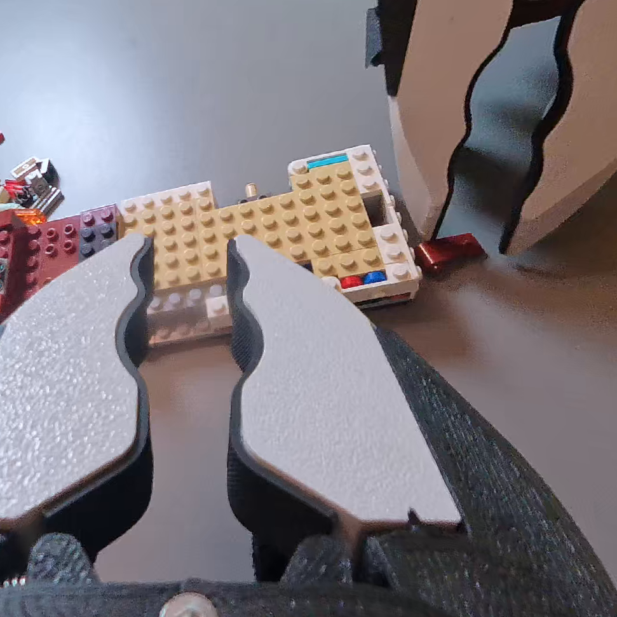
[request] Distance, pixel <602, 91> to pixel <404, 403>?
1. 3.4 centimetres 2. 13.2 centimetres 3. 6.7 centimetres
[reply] 2
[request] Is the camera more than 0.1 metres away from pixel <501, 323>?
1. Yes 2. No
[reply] 1
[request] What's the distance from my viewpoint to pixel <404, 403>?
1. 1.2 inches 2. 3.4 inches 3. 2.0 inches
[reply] 2
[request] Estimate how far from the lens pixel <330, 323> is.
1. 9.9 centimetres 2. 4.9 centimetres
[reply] 1
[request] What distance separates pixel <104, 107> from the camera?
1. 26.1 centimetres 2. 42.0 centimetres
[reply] 1
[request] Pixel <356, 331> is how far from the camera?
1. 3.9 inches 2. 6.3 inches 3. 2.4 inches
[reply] 1
